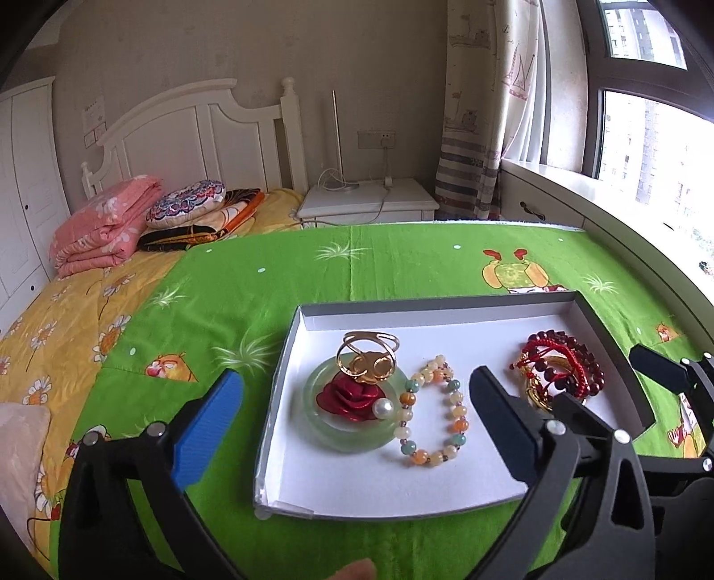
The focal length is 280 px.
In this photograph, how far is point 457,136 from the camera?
885 millimetres

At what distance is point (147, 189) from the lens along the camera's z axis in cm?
104.7

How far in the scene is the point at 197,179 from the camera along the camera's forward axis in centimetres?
118.3

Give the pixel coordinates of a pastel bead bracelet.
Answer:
(446,420)

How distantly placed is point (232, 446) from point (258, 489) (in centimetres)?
6.3

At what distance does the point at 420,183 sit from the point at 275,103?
0.81 m

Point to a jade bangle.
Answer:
[321,428]

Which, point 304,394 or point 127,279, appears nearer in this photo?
point 304,394

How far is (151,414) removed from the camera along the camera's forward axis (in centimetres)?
18.0

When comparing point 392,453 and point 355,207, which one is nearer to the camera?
point 392,453

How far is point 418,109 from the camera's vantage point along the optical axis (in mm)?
1055

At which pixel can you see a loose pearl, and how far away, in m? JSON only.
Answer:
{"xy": [383, 407], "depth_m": 0.164}

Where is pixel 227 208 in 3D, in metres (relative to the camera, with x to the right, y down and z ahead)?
(-0.512, -0.342, 0.979)

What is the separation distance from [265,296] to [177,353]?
0.12 metres

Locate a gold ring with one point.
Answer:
[368, 357]

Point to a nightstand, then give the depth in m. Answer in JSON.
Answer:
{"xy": [366, 205], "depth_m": 0.968}

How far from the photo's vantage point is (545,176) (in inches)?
21.64

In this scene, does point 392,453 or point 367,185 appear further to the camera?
point 367,185

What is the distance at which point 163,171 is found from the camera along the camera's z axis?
1122 mm

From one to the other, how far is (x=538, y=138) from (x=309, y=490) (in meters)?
1.09

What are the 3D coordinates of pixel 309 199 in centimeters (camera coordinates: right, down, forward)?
(-19.0, -38.5, 106.8)

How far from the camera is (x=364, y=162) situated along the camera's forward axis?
3.984 feet
